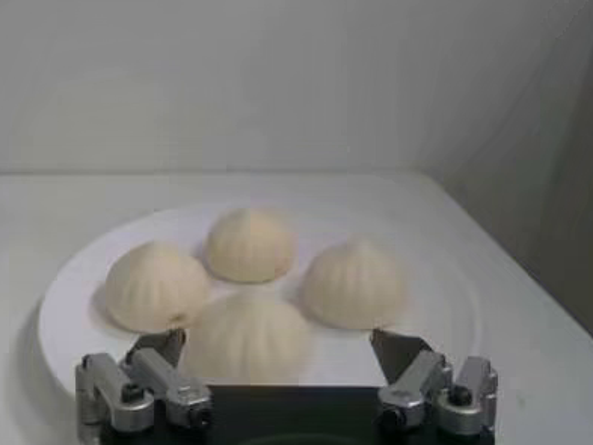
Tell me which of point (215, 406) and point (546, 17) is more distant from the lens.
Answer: That would be point (546, 17).
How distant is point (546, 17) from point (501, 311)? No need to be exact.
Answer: Around 0.46 m, point to point.
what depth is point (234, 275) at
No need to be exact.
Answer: Estimated at 0.42 m.
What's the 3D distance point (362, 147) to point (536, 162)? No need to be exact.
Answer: They're about 0.28 m apart.
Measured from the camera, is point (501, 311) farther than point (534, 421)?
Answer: yes
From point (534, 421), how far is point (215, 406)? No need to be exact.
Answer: approx 0.24 m
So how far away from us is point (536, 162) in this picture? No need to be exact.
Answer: 0.78 m or so.
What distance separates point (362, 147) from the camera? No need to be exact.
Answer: Point (362, 147) sits about 0.71 m away.
